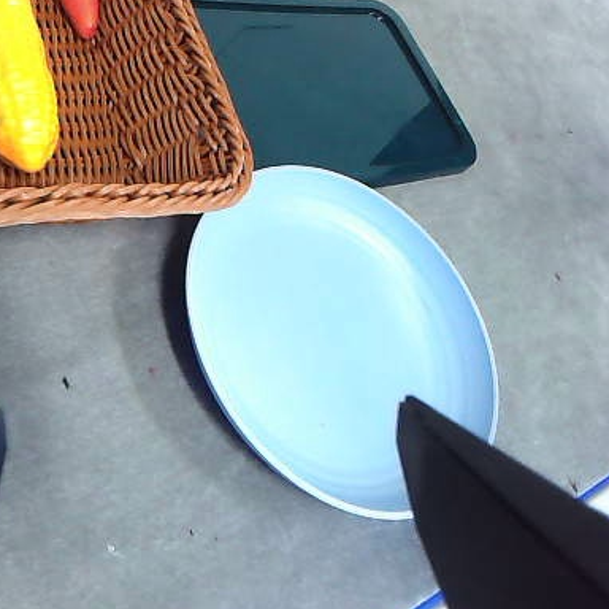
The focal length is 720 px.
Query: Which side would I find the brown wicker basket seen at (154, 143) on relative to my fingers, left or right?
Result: left
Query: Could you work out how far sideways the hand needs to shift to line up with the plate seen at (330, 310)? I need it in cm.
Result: 7.3 right
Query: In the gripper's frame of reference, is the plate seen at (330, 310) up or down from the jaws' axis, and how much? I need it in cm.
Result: 11.0 down
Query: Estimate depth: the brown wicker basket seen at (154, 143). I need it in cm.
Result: 38.5
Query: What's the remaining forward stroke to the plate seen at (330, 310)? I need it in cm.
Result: 27.5
